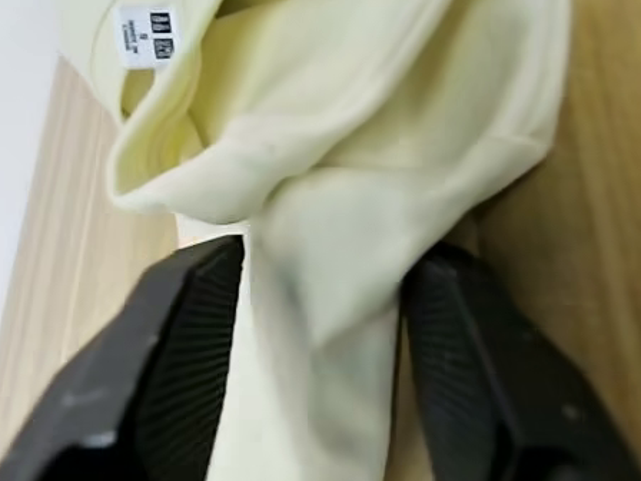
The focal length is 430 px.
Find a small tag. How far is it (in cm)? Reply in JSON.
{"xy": [143, 27], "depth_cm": 12.9}
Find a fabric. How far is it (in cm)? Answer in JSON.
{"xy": [455, 73], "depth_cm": 8.1}
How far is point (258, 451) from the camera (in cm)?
10.9
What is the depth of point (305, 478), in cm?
9.8
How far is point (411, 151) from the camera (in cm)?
8.4
